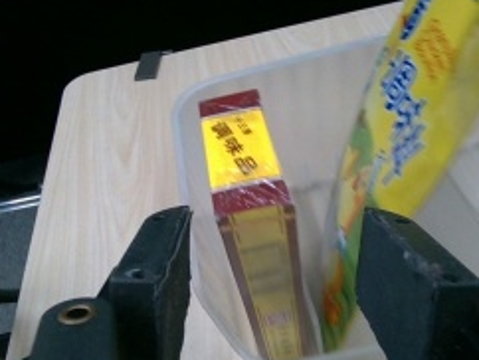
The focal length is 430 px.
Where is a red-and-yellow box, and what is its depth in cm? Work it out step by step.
Location: (256, 258)
Edges: (221, 240), (295, 216)
Apparent size = √((295 − 221)² + (240 − 216)²) = 78 px
Physical size ≈ 2.3 cm
Depth = focal length × physical size / apparent size = 430 × 2.3 / 78 = 12.7 cm
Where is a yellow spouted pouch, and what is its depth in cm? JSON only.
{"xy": [396, 119], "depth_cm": 15.3}
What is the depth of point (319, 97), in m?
0.25
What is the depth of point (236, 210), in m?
0.12
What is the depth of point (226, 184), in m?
0.13
